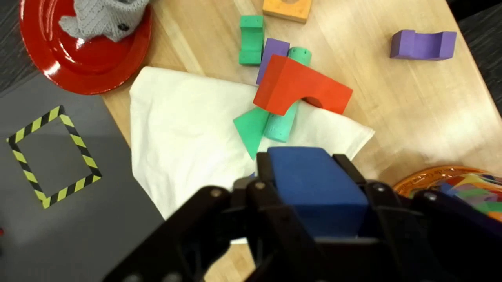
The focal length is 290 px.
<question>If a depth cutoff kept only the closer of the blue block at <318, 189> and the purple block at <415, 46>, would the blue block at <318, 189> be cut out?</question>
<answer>no</answer>
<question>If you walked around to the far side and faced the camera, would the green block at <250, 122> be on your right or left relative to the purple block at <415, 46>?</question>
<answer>right</answer>
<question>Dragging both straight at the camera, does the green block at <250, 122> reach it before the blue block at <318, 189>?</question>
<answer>no</answer>
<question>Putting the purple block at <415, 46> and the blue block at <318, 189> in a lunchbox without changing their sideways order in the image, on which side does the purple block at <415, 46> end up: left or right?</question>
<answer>right</answer>
